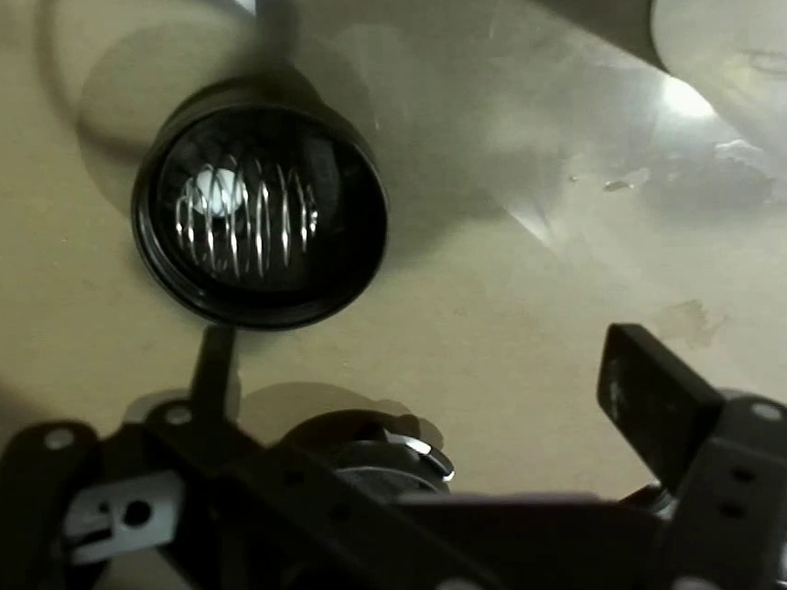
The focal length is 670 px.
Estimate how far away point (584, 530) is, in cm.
9.0
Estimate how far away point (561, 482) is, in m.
0.384
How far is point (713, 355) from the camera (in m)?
0.329
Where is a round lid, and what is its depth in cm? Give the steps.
Location: (381, 219)
Edges: (134, 185), (387, 230)
Apparent span = √((387 - 134)² + (230 - 185)²) = 257 px
True span ≈ 9.4 cm
Depth = focal length · true span / apparent span = 670 · 9.4 / 257 = 24.5 cm
